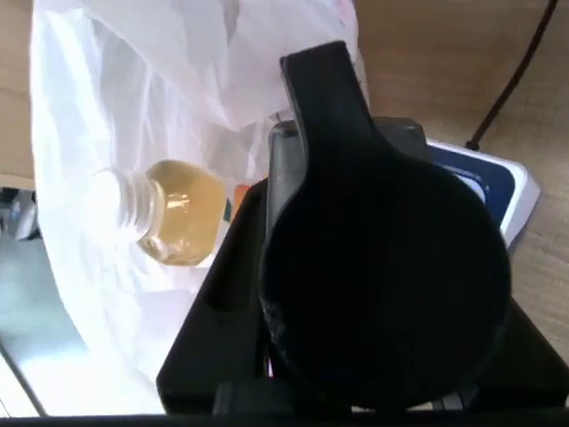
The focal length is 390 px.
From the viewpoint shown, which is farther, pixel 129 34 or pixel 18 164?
pixel 18 164

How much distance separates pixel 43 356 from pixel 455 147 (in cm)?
248.8

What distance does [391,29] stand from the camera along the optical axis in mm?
311

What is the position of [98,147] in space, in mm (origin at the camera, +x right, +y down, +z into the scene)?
(-113, -40, 241)

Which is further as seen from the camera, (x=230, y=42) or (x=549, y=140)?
(x=230, y=42)

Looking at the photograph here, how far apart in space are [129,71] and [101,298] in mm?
163

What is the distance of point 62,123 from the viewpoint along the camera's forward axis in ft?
0.777

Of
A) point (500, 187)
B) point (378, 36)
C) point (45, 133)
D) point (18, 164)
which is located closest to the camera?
point (500, 187)

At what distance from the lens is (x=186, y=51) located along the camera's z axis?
0.932ft

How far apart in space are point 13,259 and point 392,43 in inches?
113.43

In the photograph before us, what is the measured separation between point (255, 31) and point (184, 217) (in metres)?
0.169

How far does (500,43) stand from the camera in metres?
0.260

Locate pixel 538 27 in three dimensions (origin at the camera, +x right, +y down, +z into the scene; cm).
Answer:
(16.6, -12.2, 24.4)

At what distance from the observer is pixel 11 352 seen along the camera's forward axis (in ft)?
7.654

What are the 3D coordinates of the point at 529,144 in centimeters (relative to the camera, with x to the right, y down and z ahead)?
(15.8, -4.5, 24.2)

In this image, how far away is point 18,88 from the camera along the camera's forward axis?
0.556 meters

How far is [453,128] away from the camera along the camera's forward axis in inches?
10.70

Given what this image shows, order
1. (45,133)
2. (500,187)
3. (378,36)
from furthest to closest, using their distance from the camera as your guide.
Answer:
1. (378,36)
2. (45,133)
3. (500,187)

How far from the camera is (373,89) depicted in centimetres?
31.4

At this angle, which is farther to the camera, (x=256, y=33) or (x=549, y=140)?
(x=256, y=33)

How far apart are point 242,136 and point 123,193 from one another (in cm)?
18.2

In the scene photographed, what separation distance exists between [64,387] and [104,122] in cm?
217.6

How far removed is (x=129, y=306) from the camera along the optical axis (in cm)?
28.8
